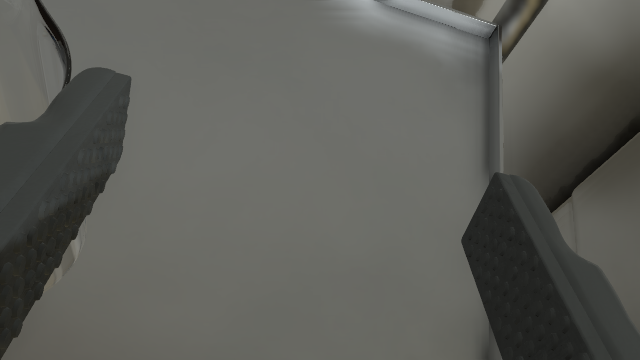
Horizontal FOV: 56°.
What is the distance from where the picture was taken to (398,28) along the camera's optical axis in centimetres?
36.5

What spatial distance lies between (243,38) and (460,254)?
162mm

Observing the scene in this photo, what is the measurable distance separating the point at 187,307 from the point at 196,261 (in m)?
0.02

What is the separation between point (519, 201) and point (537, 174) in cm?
49.9

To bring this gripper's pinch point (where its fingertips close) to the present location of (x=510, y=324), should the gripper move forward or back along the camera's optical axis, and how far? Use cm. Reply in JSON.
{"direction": "back", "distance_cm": 2.6}

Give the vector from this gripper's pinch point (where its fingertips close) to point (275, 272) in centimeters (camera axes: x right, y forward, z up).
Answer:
(-1.6, 10.9, -4.5)

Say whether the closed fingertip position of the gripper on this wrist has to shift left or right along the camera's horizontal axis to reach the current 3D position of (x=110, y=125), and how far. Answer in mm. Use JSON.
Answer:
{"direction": "left", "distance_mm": 40}

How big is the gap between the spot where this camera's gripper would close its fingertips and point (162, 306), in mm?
120

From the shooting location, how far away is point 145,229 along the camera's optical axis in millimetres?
251

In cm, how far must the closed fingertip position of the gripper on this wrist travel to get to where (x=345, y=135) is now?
16.3

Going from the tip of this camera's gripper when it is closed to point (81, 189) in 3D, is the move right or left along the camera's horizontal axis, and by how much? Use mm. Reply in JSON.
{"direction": "left", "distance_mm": 42}

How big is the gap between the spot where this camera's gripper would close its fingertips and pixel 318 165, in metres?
0.15

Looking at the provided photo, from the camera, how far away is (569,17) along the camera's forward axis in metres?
0.45

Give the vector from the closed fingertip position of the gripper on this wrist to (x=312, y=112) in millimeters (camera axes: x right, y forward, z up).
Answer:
(-1, 164, 30)

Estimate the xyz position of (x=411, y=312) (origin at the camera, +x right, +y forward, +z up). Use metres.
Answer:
(0.040, 0.262, -0.058)

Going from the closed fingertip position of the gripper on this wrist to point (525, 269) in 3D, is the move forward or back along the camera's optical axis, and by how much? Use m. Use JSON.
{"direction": "back", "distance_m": 0.026}

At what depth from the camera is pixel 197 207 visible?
26.3cm

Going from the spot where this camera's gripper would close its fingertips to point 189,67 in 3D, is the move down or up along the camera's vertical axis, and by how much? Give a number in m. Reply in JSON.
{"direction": "up", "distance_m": 0.052}

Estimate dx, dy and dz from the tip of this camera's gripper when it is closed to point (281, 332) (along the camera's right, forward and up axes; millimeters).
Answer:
(-13, 95, -67)

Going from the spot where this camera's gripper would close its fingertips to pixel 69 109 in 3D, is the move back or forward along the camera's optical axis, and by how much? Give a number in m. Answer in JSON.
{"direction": "back", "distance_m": 0.035}
